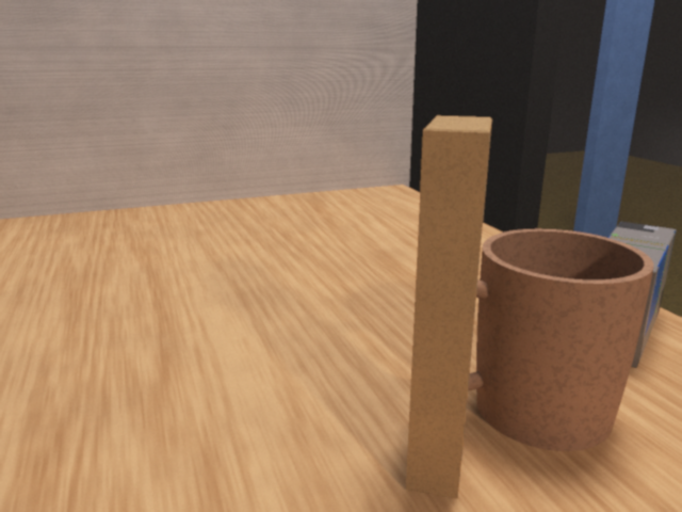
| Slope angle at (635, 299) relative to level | 89° |
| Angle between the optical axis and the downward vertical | 70° |
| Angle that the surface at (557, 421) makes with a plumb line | 5° |
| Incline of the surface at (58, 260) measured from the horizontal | 0° |
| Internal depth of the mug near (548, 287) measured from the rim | 10.2 cm |
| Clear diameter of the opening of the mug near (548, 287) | 8.3 cm |
